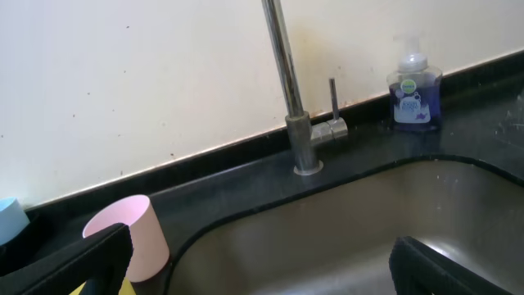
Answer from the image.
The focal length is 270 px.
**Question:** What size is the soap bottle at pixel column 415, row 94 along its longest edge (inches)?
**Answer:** 5.7 inches

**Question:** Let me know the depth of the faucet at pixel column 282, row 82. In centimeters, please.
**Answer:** 37.1 centimeters

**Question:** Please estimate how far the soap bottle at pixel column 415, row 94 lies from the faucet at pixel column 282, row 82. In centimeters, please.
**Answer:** 21.1 centimeters

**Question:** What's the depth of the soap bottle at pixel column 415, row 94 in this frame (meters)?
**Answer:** 0.410 meters

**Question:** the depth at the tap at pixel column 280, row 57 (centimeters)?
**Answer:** 35.6 centimeters

